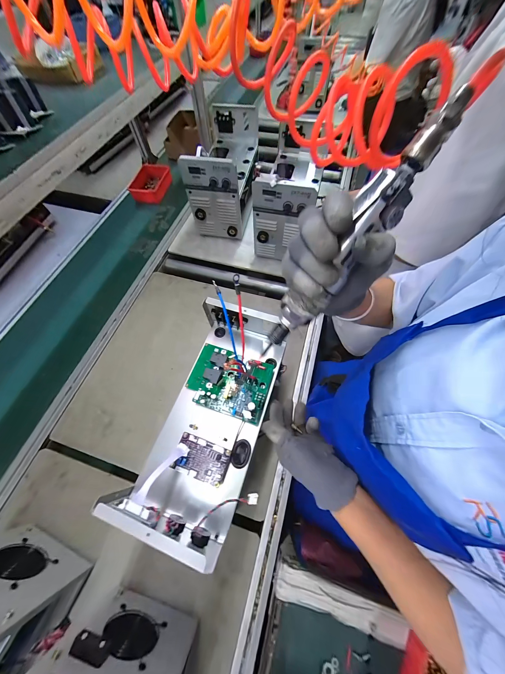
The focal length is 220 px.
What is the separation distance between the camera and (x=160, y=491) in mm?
418

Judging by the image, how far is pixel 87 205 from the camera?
1.039 meters

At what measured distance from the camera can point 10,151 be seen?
464mm

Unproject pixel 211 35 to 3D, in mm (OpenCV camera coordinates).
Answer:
(-58, -426, 314)

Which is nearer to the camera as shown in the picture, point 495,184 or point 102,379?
point 495,184

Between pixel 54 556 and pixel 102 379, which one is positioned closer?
pixel 54 556

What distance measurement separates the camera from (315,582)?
0.438 metres

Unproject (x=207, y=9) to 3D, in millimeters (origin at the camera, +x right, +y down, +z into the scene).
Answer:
(-171, -1237, 839)

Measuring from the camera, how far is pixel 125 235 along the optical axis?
936 mm

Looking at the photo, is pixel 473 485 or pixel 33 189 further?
pixel 33 189

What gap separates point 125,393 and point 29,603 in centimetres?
38.3

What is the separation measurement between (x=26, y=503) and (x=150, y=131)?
1.918 metres

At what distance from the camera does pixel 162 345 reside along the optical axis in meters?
0.719

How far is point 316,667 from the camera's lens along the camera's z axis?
39.4cm

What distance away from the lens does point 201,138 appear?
1054 mm

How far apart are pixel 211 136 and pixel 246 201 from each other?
0.409 m

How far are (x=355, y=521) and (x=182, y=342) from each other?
608 millimetres

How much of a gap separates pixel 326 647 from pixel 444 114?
0.764m

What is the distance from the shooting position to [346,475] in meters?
0.295

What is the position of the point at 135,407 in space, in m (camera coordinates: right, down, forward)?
(-0.324, 0.195, 0.616)

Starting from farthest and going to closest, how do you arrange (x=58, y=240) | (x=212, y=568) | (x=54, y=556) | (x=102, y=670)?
(x=58, y=240) > (x=54, y=556) > (x=102, y=670) > (x=212, y=568)

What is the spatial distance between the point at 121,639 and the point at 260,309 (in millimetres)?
732

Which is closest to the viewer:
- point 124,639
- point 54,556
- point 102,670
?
point 102,670
